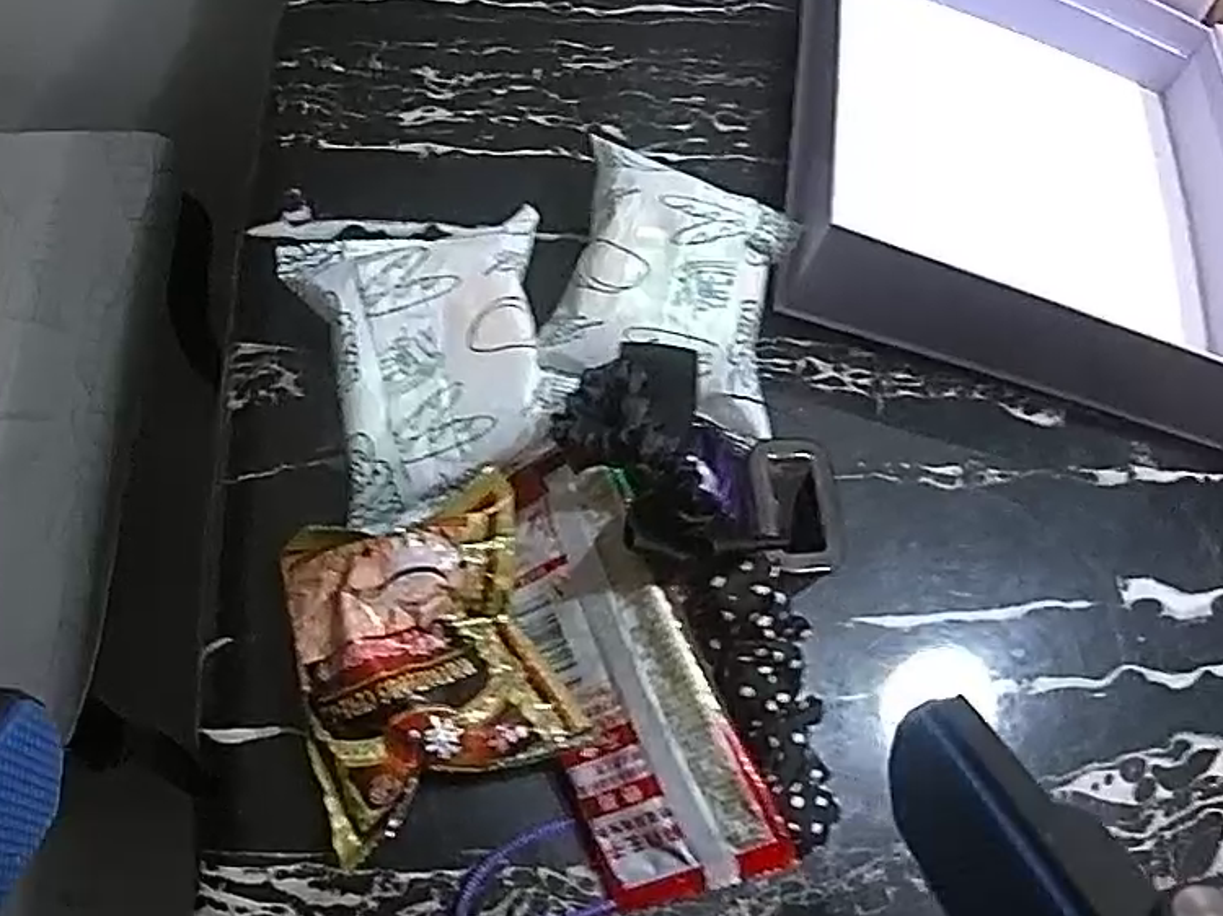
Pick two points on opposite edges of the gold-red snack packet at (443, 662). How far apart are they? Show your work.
Real size ≈ 7.6 cm
Endpoints: (304, 703), (526, 638)
Size in the image = √((526 - 304)² + (703 - 638)²) = 231 px
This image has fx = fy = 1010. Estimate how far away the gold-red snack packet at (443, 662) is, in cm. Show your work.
Distance = focal length × real size / size in the image = 1010 × 7.6 / 231 = 33.2 cm
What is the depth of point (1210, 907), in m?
0.06
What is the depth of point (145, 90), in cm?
96.8
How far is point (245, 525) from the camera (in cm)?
36.3
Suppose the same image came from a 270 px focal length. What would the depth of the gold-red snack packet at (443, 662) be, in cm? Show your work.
Distance = focal length × real size / size in the image = 270 × 7.6 / 231 = 8.9 cm
